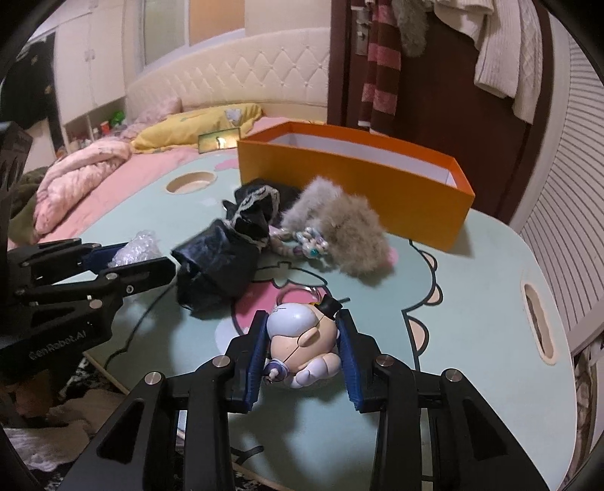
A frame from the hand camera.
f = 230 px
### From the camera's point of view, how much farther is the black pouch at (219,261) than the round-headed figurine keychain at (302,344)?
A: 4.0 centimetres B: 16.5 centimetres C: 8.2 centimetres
A

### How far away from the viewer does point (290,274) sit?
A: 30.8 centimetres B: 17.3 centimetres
B

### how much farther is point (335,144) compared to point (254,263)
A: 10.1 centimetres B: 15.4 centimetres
B

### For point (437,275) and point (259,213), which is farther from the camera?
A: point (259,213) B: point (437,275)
B

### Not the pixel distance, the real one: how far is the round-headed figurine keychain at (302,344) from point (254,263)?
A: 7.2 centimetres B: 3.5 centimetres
A

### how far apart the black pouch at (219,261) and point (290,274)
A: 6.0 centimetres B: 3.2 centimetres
A

